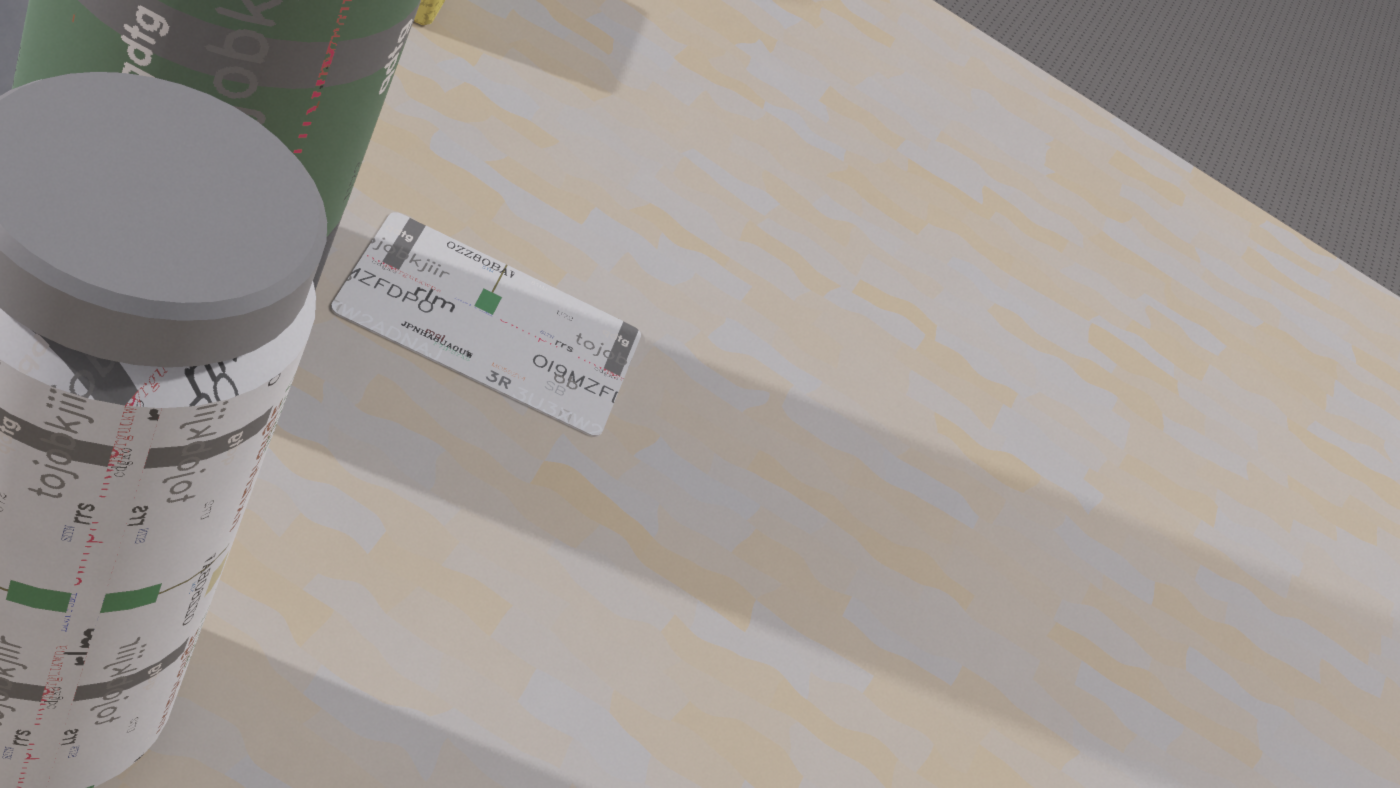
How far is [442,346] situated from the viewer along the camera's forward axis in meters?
0.524

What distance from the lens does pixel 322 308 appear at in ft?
1.695

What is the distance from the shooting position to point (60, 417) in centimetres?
29.5

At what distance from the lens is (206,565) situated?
1.133 feet

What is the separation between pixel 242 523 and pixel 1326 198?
2288mm

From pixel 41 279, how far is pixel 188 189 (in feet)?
0.111

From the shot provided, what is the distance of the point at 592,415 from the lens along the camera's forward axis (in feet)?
1.738

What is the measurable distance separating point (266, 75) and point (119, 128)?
104 millimetres

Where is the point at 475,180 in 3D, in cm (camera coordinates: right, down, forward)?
(-7.3, -6.9, 58.5)

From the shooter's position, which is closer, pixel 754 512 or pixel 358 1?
pixel 358 1

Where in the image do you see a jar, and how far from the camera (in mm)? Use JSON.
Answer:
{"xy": [131, 395], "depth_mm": 295}

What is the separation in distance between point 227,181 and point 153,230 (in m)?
0.020

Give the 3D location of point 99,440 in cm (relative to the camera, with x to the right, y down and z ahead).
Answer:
(-10.0, 0.8, 29.9)

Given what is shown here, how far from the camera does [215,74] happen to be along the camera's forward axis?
0.407 meters

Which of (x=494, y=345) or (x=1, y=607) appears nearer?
(x=1, y=607)

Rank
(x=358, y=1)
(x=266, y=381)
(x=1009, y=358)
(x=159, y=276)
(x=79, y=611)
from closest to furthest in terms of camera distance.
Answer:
(x=159, y=276), (x=266, y=381), (x=79, y=611), (x=358, y=1), (x=1009, y=358)

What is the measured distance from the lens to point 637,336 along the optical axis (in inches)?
22.16

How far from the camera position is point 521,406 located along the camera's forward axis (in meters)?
0.522
